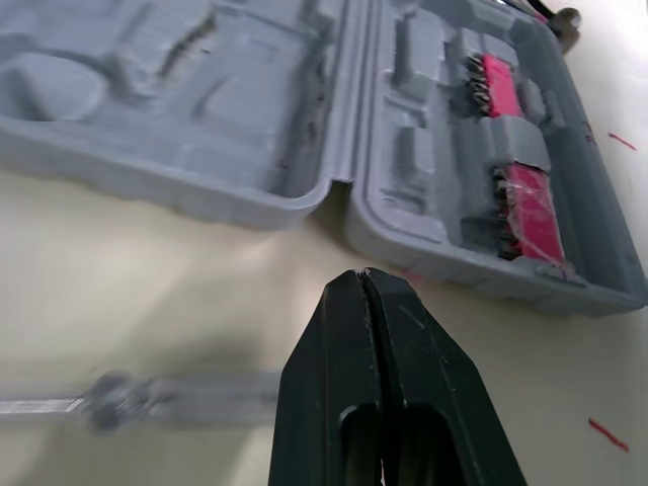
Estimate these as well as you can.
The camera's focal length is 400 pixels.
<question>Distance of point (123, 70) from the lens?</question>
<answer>Approximately 14.0 cm.</answer>
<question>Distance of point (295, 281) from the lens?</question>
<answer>Approximately 13.1 cm.</answer>
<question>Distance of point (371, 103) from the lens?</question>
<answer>Approximately 15.9 cm.</answer>
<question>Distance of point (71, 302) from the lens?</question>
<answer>Approximately 10.7 cm.</answer>
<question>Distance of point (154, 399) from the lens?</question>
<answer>Approximately 9.7 cm.</answer>
